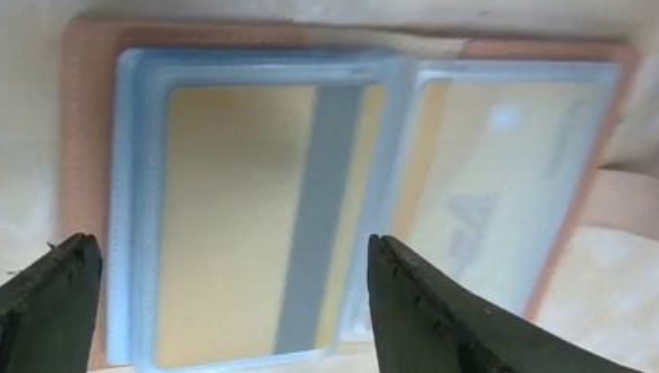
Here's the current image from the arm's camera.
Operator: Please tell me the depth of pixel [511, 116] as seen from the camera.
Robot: Roughly 0.201 m.
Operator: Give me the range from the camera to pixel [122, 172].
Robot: Roughly 0.165 m.
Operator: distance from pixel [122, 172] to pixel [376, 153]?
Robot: Roughly 0.068 m.
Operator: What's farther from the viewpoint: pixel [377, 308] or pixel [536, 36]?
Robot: Pixel [536, 36].
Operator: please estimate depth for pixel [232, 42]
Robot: Roughly 0.160 m.
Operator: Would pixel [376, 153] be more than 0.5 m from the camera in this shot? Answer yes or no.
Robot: No.
